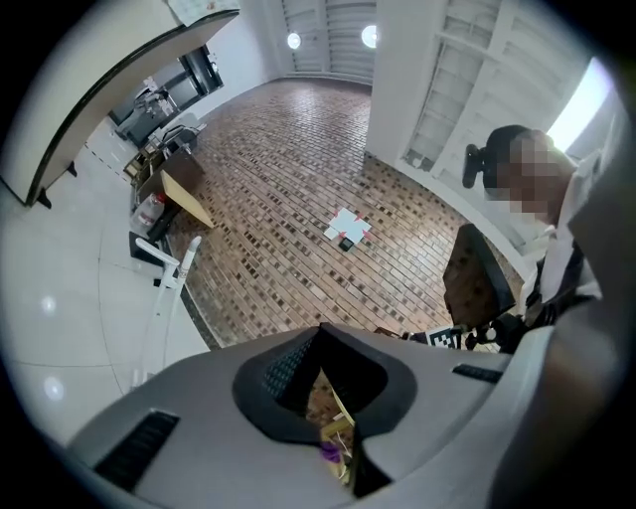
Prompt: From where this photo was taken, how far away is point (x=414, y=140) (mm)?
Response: 1267 millimetres

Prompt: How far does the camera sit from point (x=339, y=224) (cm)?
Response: 119.4 centimetres

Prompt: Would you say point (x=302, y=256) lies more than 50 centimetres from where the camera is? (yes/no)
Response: yes

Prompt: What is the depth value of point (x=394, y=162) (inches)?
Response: 53.3 inches

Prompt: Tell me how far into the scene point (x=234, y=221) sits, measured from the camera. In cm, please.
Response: 131.1 centimetres

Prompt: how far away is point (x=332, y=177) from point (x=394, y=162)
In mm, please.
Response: 695 millimetres

